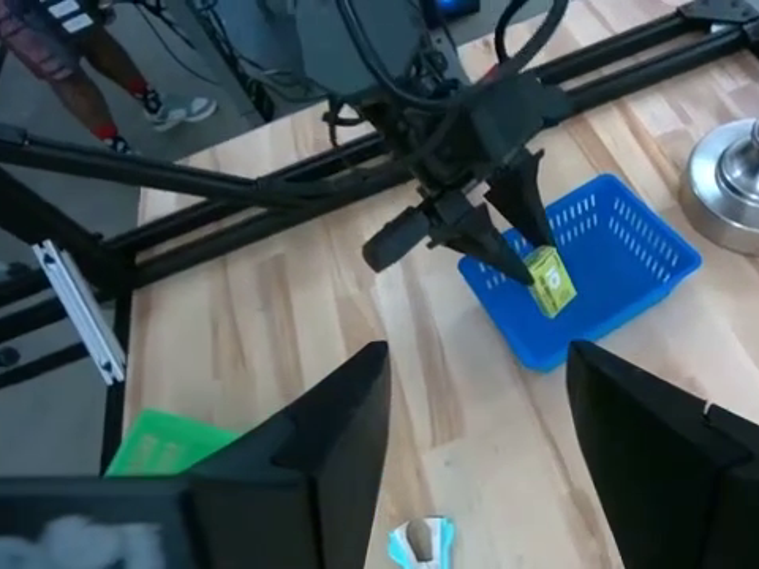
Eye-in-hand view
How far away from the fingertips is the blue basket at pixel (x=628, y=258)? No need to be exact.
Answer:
That's about 37 cm.
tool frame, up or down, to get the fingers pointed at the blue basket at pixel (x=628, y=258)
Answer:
The gripper should go down.
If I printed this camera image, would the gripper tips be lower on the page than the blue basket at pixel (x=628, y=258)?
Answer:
Yes.
